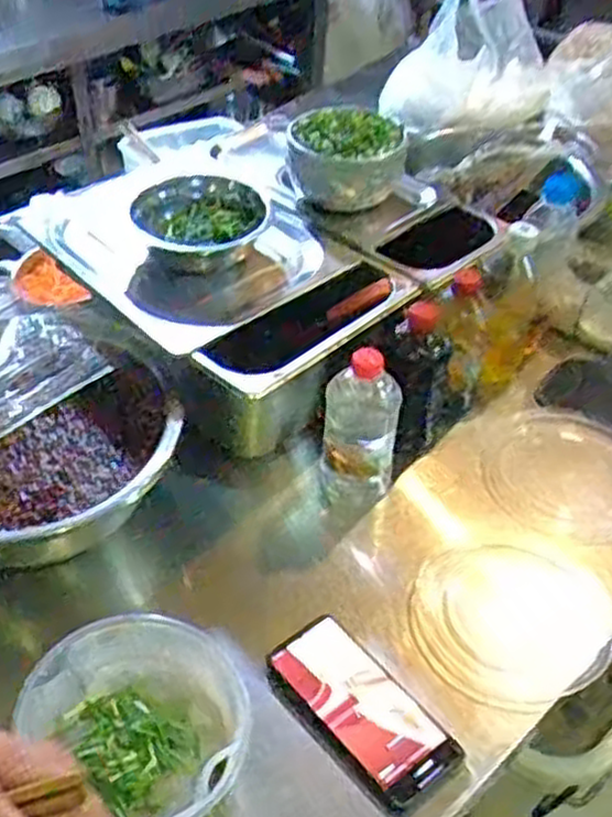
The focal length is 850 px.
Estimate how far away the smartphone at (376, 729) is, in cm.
67.7
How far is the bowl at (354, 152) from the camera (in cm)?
98.5
